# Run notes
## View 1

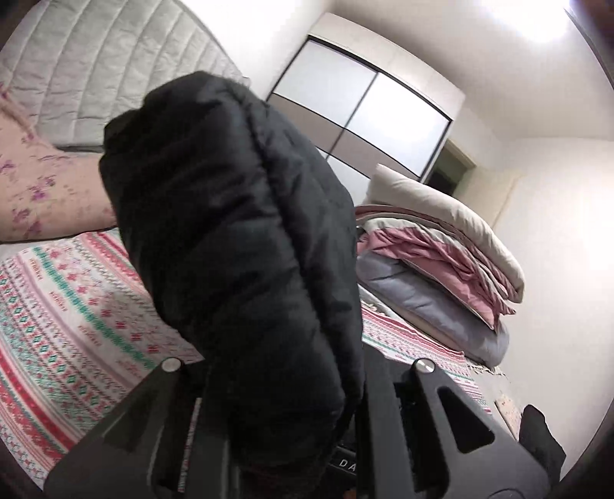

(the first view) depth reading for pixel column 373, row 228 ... 29.7 inches
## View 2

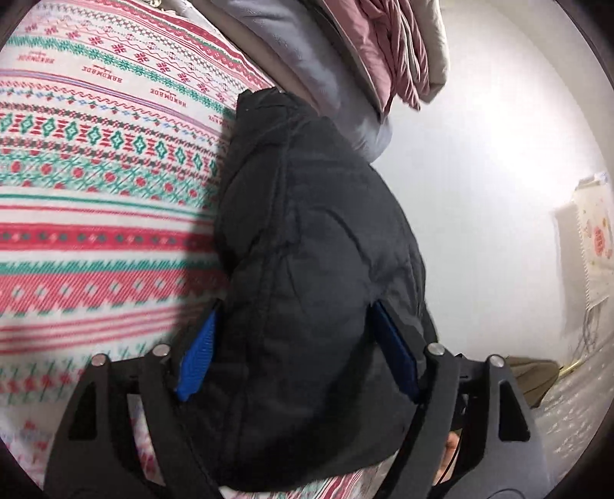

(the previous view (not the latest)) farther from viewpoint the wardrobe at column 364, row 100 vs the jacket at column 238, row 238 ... the wardrobe
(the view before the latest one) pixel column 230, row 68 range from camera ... 36.4 inches
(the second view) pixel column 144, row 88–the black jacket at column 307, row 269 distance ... 8.2 inches
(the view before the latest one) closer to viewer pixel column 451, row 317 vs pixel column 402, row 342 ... pixel column 402, row 342
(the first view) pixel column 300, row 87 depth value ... 63.8 inches
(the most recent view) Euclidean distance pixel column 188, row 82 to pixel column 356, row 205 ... 8.8 inches
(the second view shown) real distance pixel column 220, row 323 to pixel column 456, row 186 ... 57.2 inches
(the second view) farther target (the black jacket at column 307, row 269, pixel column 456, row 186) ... pixel column 456, row 186
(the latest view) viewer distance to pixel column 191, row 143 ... 7.3 inches
